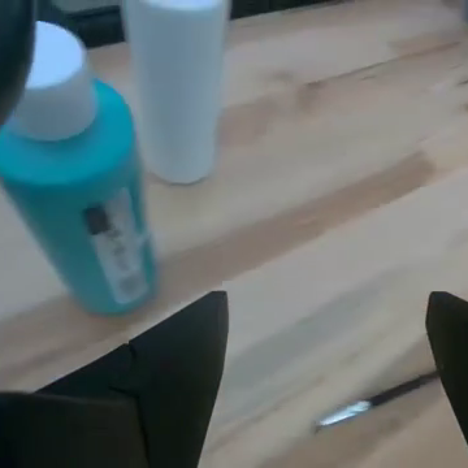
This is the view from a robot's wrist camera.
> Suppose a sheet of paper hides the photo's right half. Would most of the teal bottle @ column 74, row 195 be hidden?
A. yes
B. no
B. no
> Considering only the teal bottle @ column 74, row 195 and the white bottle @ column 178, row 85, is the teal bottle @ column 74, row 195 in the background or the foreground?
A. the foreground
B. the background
A. the foreground
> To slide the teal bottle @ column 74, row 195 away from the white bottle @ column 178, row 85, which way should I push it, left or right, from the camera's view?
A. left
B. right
A. left
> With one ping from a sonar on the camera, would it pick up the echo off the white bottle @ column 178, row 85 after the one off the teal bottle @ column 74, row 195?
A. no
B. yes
B. yes
